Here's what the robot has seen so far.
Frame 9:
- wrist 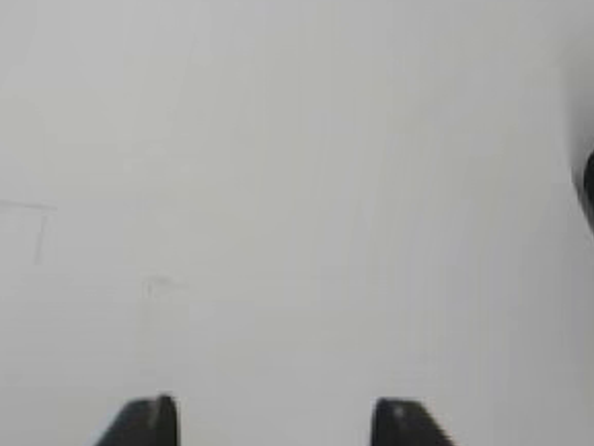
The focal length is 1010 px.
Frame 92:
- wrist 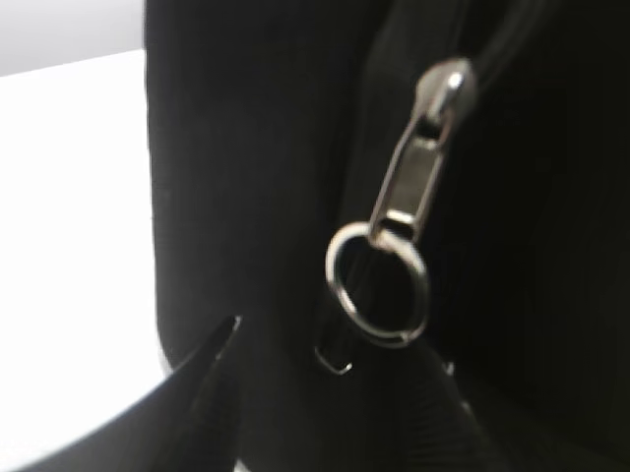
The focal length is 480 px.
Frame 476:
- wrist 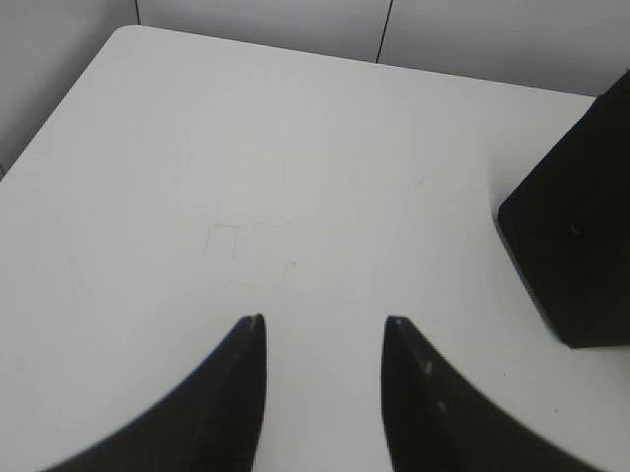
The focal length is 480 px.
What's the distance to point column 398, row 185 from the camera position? 47.7cm.
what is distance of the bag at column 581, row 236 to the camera 36.9cm.
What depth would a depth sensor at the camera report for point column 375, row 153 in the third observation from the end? 46.5cm.
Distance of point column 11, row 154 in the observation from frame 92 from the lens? 26.5cm.
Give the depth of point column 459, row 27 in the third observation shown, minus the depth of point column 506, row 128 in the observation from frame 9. 16.7cm.
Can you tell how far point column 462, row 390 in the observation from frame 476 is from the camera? 8.4cm.
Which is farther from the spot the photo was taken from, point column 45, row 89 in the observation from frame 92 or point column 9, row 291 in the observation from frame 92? Point column 45, row 89 in the observation from frame 92.
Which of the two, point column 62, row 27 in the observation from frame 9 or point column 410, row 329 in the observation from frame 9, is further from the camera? Point column 62, row 27 in the observation from frame 9.
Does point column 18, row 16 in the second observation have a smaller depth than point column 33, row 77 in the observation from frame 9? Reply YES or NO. YES.
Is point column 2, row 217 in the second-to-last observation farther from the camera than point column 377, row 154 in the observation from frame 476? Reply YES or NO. NO.
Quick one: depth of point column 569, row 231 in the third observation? 38.0cm.
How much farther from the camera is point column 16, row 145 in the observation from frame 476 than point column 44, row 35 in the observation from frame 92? 9.8cm.
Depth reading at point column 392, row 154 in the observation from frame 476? 51.1cm.
